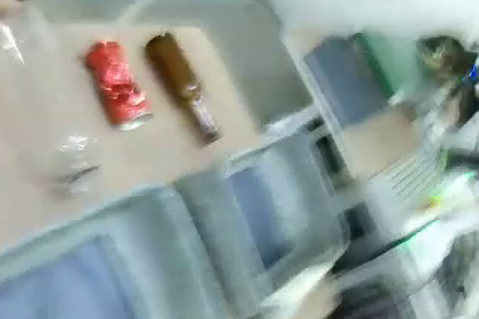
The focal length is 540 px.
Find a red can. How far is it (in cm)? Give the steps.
Position in the image: (117, 83)
Edges: (96, 44), (136, 126)
Size in the image = sqrt((136 - 96)^2 + (126 - 44)^2) = 91 px
Actual size ≈ 13.2 cm
Distance = focal length * actual size / size in the image = 540 * 13.2 / 91 = 78.3 cm
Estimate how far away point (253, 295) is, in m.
0.717
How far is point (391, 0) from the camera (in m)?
3.153
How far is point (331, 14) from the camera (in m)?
3.415
